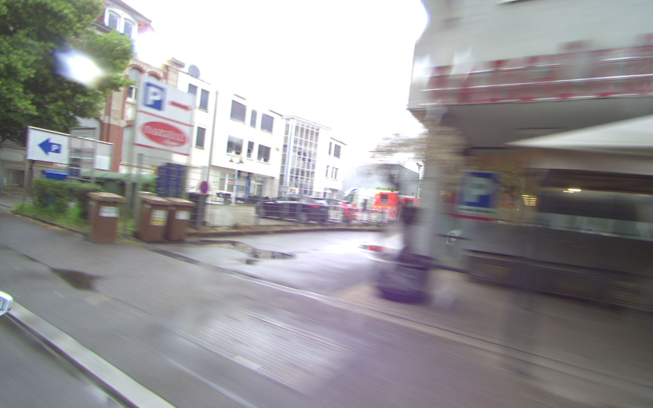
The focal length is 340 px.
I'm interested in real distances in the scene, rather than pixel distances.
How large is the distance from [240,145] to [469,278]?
2896 cm

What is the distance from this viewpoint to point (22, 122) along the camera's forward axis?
536 inches

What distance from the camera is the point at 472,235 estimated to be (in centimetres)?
775

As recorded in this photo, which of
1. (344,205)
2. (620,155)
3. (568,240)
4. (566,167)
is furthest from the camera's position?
(344,205)

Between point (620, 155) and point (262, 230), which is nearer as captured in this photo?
point (620, 155)

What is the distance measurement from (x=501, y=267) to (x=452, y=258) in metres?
1.63

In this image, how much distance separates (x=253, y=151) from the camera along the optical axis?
34390 mm

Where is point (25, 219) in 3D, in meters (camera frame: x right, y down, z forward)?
(-8.50, 0.16, 9.43)

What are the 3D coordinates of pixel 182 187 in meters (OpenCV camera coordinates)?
(-4.22, -0.71, 9.73)

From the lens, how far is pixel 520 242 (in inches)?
279

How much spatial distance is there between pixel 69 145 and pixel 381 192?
20981 millimetres

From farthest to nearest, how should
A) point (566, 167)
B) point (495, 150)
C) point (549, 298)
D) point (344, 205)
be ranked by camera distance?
1. point (344, 205)
2. point (495, 150)
3. point (549, 298)
4. point (566, 167)

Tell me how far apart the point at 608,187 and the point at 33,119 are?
19241mm

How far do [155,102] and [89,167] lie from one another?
3.25 metres

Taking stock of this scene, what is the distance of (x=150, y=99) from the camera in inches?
328

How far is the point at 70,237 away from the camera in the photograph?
24.7 ft

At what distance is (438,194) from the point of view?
576 centimetres

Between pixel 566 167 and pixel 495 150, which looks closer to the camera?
pixel 566 167

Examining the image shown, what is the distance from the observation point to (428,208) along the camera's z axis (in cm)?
603

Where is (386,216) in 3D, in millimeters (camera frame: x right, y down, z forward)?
(4790, 251, 27254)

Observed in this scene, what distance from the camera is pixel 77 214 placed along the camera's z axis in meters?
8.31

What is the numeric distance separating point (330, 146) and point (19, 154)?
33978mm
